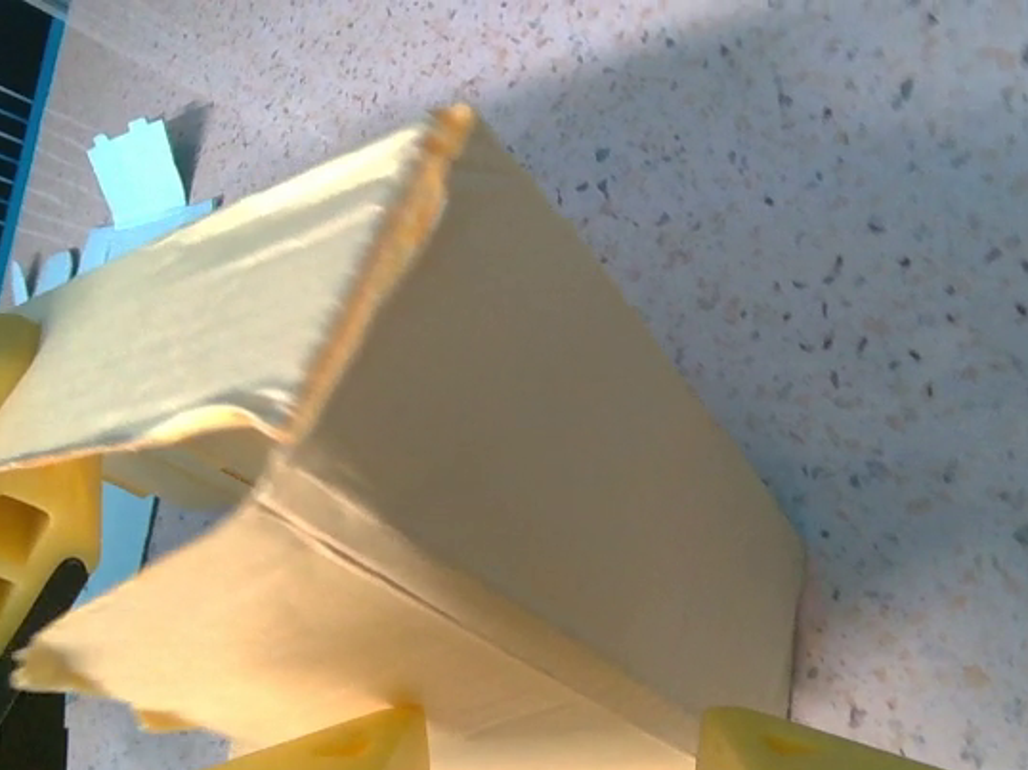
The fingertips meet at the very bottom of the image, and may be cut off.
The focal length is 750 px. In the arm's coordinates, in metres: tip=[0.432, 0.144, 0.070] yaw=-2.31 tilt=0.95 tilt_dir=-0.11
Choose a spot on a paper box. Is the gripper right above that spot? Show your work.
Paper box: at (497, 526)
Going straight down, the gripper lands at: (560, 744)
Error right in the picture: about 0.014 m (as if seen from straight overhead; perspective puts the point's pixel left of the landing spot)
Error up in the picture: about 0.022 m
Picture right, in the arm's axes = (cos(yaw), sin(yaw)) = (cos(-2.31), sin(-2.31)) = (-0.674, -0.739)
Picture up, in the arm's axes = (-sin(yaw), cos(yaw)) = (0.739, -0.674)
Move = error right * picture right + error up * picture up = 0.014 * (-0.674, -0.739) + 0.022 * (0.739, -0.674) = (0.007, -0.025) m
Target = tip + move = (0.432, 0.144) + (0.007, -0.025) = (0.439, 0.119) m
Distance to move = sqrt(0.007^2 + (-0.025)^2) = 0.026 m
Lined up (within 0.02 m)? 0.026 >= 0.02, so no
